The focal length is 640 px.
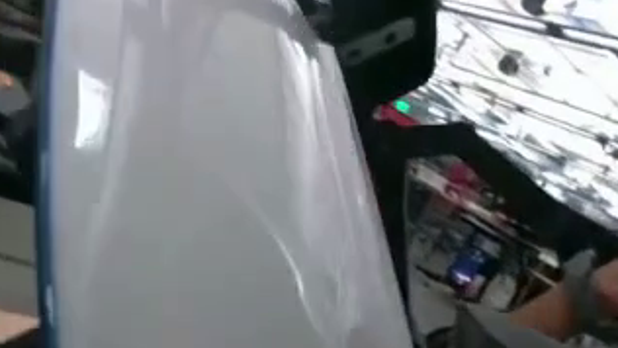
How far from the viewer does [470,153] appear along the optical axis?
2.014 ft

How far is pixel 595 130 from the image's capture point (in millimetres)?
4457

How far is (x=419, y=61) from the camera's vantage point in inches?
11.95

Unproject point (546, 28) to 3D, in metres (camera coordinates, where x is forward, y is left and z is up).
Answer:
(4.553, -1.664, 1.015)

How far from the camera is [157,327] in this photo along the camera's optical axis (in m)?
0.067

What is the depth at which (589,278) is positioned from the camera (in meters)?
0.560

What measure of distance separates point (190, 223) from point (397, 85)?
0.789 ft

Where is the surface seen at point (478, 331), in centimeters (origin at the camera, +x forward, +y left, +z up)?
(9.5, -2.5, -2.4)

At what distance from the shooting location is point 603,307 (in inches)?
21.55

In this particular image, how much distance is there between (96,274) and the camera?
6.6cm

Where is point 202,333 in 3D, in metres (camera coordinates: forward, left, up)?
(0.070, 0.012, -0.018)

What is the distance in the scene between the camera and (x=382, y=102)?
0.307 meters

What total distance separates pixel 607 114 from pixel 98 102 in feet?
15.819

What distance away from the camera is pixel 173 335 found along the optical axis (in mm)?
68
